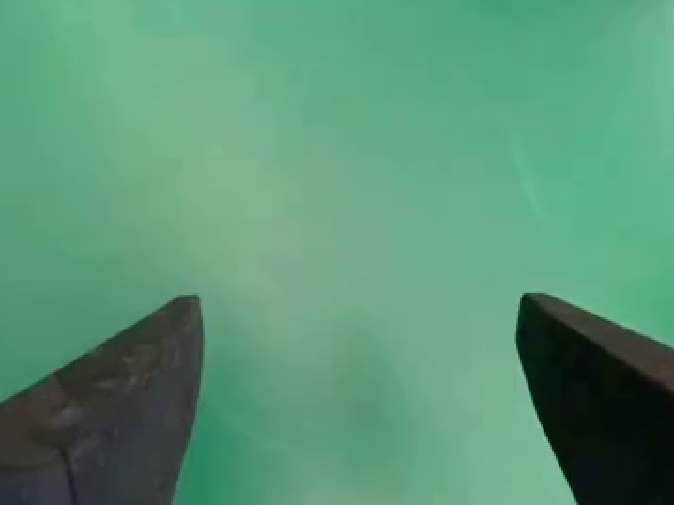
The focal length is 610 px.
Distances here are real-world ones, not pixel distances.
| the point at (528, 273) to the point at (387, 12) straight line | 88 mm. |
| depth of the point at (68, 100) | 154 mm. |
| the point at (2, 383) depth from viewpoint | 139 mm. |
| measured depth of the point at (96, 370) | 74 mm. |
